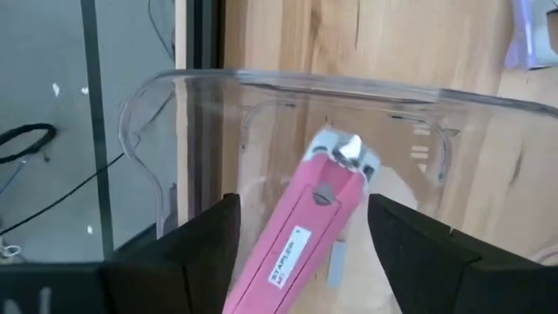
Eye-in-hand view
### How far back from the lens is point column 97, row 190? Use a full sentence.
Point column 97, row 190 is at a depth of 1.394 m.

### dist point column 45, row 37 to point column 97, row 190? Use a full sentence.
The actual distance between point column 45, row 37 and point column 97, row 190 is close to 0.733 m.

### Please report the distance between the lens and point column 398, row 184. Use a full sentence.
Point column 398, row 184 lies at roughly 0.194 m from the camera.

### What is the direct line distance between point column 398, row 184 and point column 145, row 54? Use a full sentence.
Point column 398, row 184 and point column 145, row 54 are 1.241 m apart.

